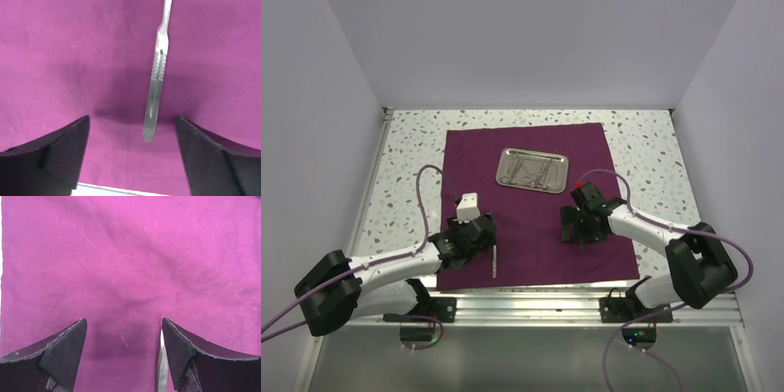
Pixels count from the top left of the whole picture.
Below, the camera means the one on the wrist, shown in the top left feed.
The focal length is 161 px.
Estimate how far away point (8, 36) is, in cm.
12.9
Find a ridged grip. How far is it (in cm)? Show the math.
Location: (158, 68)
Opposite edges: (156, 80), (161, 50)
Size in pixels = sqrt((161 - 156)**2 + (80 - 50)**2) = 30 px
Physical size ~ 2.4 cm
Depth = focal length * physical size / size in pixels = 161 * 2.4 / 30 = 12.9 cm
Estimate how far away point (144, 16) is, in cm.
10.8
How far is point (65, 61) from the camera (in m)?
0.13
